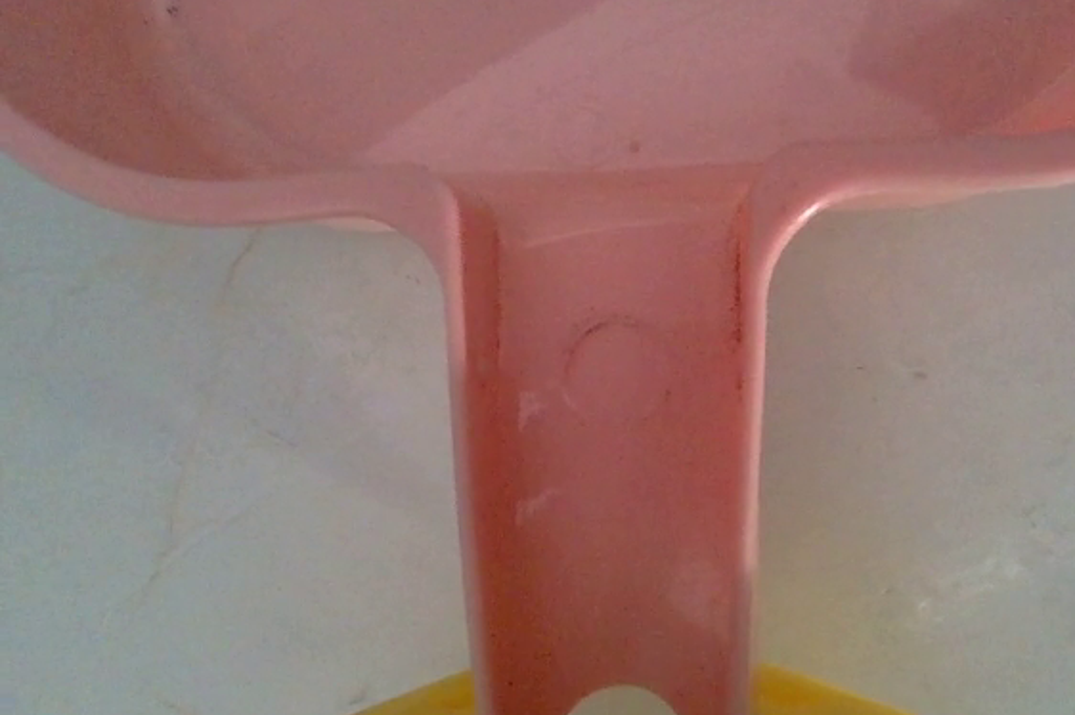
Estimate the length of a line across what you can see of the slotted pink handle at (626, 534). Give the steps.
Actual span ≈ 2.6 cm
Edge pixels: (465, 534), (754, 534)
Span in pixels = 754 − 465 = 289 px
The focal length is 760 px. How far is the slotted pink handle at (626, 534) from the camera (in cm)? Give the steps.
Distance from the camera = focal length × actual span / span in pixels = 760 × 2.6 / 289 = 6.8 cm
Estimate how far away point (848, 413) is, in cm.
9.4
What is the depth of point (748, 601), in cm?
7.0
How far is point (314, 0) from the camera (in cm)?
9.6
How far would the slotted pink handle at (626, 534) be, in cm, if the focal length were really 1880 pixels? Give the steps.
Distance from the camera = focal length × actual span / span in pixels = 1880 × 2.6 / 289 = 16.9 cm
